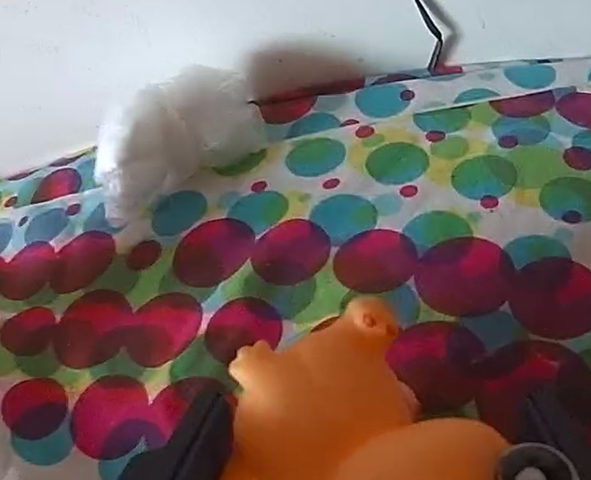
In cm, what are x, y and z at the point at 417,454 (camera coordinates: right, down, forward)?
(1.9, 3.4, 8.1)

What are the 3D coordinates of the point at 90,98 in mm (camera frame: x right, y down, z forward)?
(-105, -71, 260)

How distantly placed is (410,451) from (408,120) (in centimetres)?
17.2

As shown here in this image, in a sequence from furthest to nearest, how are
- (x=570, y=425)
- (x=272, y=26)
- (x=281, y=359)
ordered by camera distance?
(x=272, y=26)
(x=281, y=359)
(x=570, y=425)

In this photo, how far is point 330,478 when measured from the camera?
3.69 inches

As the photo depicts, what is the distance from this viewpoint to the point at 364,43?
0.798ft

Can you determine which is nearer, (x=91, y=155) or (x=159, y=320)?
(x=159, y=320)

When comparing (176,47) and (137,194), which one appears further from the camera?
(176,47)

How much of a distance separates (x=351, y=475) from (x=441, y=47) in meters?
0.21

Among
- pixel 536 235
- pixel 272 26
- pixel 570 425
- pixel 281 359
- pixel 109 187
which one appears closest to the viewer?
pixel 570 425

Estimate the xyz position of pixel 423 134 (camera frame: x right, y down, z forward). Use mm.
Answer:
(52, -44, 220)

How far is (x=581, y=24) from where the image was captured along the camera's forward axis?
0.758ft

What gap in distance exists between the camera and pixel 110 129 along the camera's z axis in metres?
0.20

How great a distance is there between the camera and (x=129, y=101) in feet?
0.68

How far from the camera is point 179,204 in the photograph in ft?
0.74

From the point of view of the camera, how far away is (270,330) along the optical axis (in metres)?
0.17

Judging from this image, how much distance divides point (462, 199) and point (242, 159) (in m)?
0.10

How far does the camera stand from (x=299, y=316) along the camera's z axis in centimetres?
17.3

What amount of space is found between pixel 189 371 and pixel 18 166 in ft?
0.63

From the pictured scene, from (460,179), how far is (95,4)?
0.18 meters

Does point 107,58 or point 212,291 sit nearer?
point 212,291

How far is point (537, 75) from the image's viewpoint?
0.757ft

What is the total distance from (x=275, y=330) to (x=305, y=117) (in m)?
0.11
